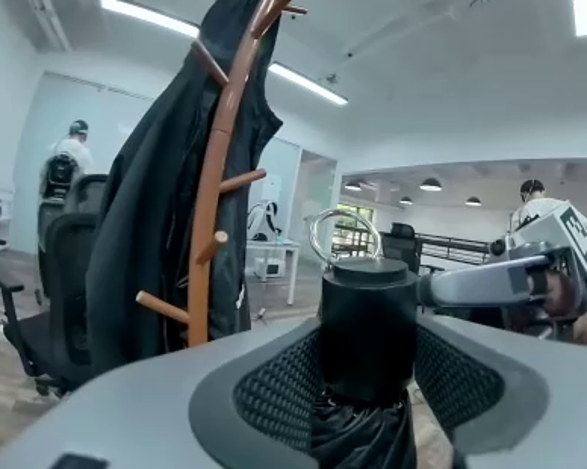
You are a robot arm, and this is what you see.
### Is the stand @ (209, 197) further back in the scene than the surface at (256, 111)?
No

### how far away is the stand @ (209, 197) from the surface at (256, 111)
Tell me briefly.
From the surface at (256, 111) to the stand @ (209, 197) it is 22.2 centimetres.

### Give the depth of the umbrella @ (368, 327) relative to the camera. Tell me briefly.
The depth of the umbrella @ (368, 327) is 8.0 centimetres.

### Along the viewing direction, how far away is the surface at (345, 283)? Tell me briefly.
In camera coordinates, the surface at (345, 283) has a depth of 8.3 centimetres.

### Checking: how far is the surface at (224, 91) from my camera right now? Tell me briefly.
The surface at (224, 91) has a depth from the camera of 34.7 centimetres.

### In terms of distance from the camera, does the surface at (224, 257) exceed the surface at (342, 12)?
No

